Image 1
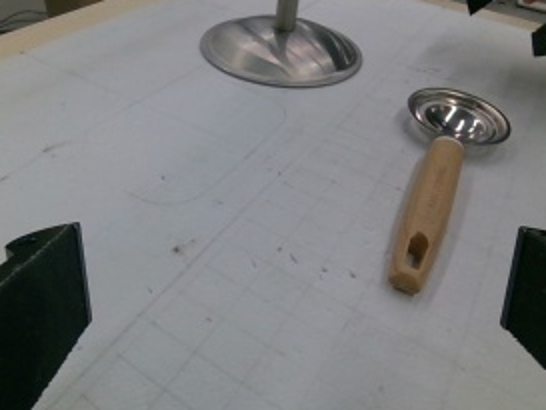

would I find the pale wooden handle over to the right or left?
right
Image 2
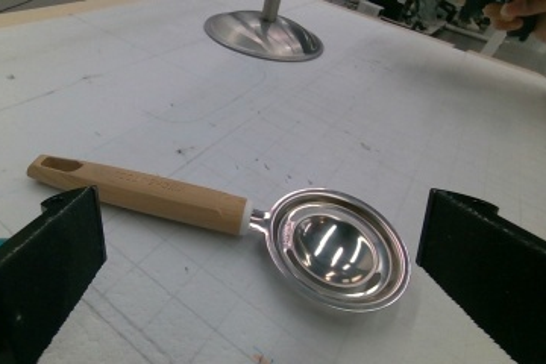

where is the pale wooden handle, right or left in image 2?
left
